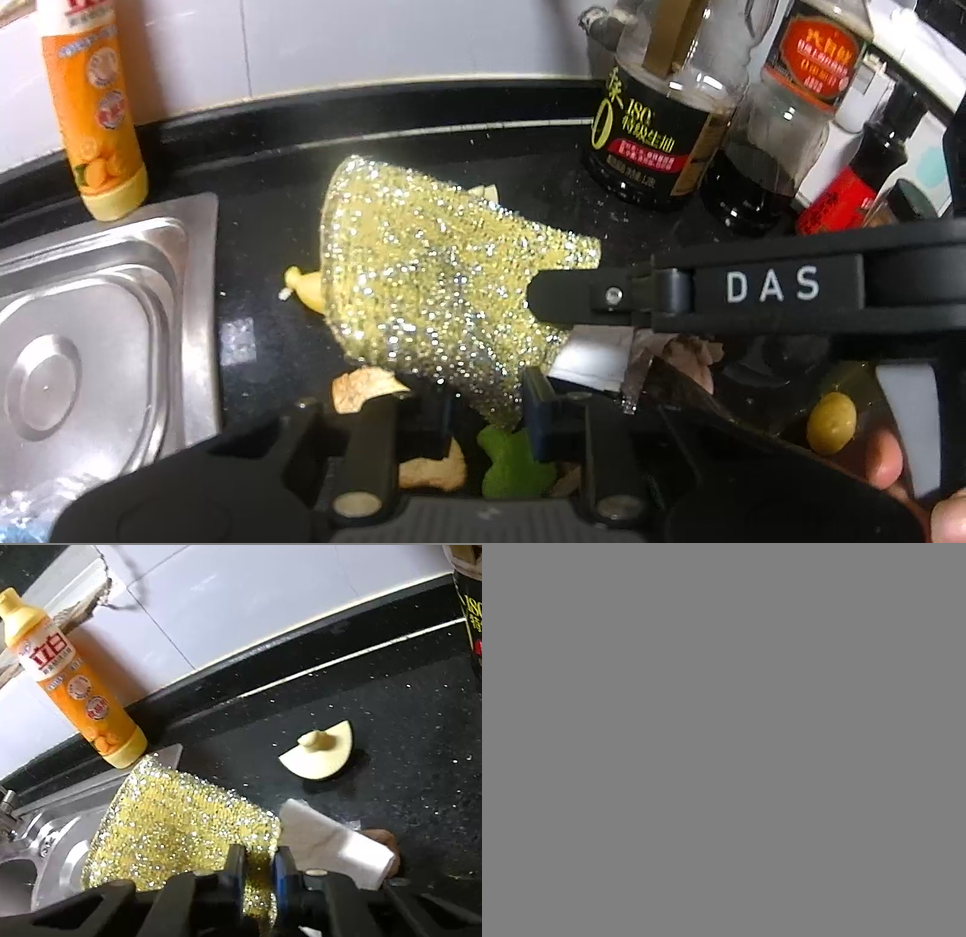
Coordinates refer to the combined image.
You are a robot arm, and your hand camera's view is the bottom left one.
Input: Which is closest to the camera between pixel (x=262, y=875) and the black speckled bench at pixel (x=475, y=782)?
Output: pixel (x=262, y=875)
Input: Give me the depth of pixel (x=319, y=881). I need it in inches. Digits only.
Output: 3.6
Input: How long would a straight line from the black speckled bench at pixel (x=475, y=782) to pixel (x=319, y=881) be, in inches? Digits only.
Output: 6.2
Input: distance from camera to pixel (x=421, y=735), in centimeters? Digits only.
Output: 23.8
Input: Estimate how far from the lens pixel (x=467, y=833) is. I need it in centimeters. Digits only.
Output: 17.9
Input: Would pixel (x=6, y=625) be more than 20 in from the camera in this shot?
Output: No
